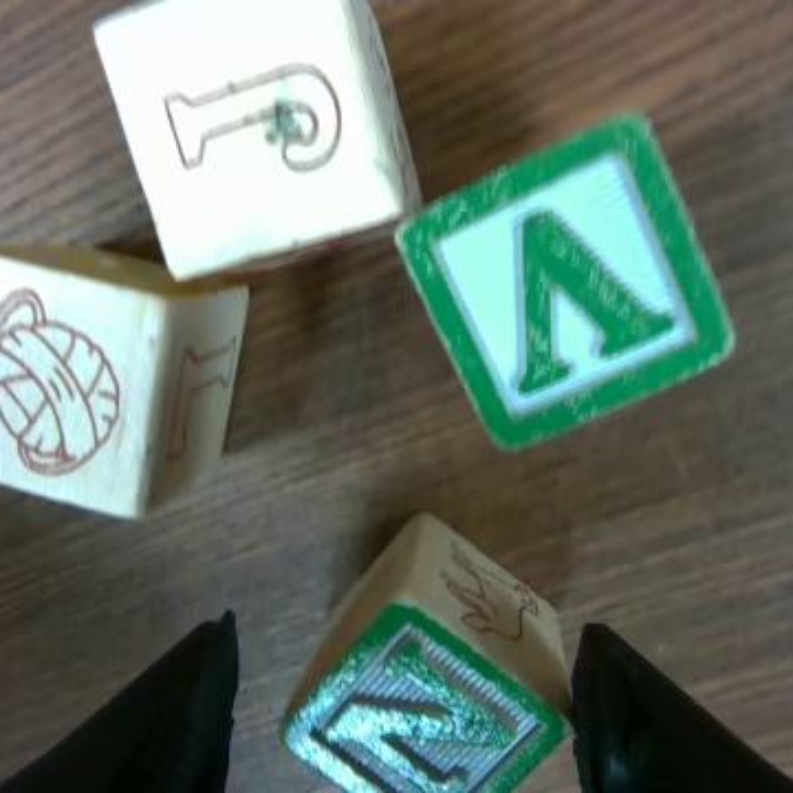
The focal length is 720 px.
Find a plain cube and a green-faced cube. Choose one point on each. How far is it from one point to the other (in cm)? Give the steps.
Plain cube: pixel (247, 78), depth ≈ 7.9 cm
Green-faced cube: pixel (556, 261), depth ≈ 7.9 cm
Offset across the image ≈ 4.0 cm
Depth offset = 7.9 − 7.9 = 0.0 cm
Total distance = √(offset across the image² + depth offset²) = √(4.0² + 0.0²) = 4.0 cm
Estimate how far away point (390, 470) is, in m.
0.118
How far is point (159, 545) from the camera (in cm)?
12.6
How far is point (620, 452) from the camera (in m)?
0.113
